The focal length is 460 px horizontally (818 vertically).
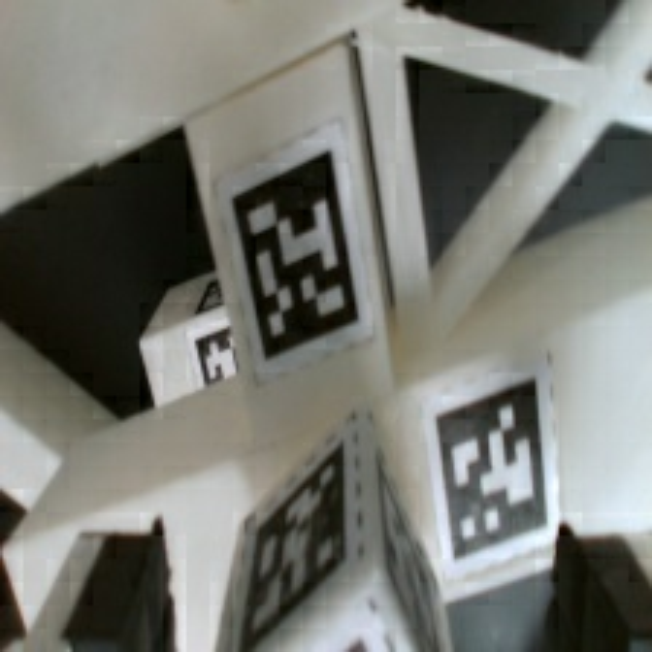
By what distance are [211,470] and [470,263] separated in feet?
0.201

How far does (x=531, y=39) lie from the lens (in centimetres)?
17.2

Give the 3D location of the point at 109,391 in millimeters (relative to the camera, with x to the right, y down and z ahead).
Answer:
(-100, 18, 208)

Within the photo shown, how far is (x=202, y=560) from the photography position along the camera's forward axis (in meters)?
0.104

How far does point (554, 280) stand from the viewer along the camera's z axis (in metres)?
0.102

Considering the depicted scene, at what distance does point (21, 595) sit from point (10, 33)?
0.071 m

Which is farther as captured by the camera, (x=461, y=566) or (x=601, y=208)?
(x=601, y=208)

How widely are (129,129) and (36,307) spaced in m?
0.149

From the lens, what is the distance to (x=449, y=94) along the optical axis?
0.177 meters

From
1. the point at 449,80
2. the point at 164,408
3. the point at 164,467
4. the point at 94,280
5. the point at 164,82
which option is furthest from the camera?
the point at 94,280

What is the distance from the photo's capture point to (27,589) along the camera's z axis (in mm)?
106

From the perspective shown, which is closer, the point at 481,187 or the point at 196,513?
the point at 196,513

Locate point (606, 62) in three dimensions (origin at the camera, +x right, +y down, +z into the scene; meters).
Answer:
(0.054, -0.029, 0.090)

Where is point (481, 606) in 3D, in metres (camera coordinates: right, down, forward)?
(0.073, 0.077, 0.222)

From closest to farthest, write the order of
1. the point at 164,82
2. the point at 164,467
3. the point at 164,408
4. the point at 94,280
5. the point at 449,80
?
the point at 164,82, the point at 164,467, the point at 164,408, the point at 449,80, the point at 94,280

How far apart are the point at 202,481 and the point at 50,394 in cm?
12.5

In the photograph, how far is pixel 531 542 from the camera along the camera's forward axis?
100mm

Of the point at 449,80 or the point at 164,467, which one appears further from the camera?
the point at 449,80

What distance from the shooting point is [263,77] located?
84 mm

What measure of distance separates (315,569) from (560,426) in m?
0.057

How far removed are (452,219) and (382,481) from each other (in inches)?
4.71

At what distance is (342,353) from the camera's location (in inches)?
3.73

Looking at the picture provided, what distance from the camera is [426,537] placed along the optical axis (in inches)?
3.94
